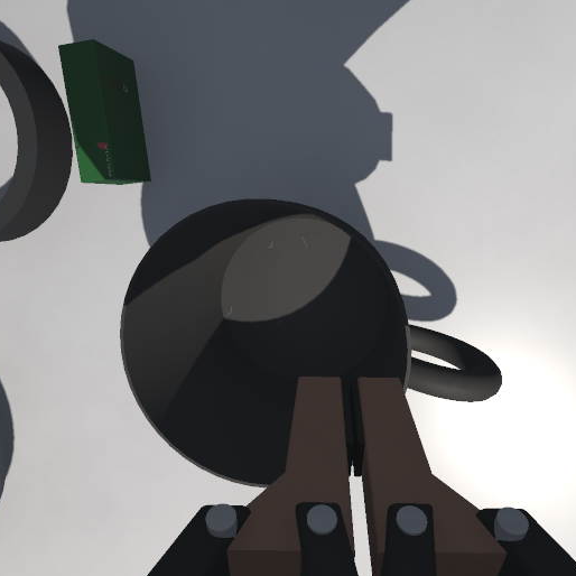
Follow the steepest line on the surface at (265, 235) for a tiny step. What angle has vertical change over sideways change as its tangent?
1°
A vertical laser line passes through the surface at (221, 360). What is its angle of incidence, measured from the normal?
82°
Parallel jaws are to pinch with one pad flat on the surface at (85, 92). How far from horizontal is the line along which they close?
90°
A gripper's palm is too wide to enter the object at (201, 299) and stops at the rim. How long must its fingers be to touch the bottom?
73 mm
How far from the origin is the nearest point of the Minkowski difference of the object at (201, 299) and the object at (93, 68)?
45 mm
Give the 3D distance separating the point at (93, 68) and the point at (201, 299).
97 mm
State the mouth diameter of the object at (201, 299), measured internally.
88 mm
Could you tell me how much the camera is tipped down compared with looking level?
75°
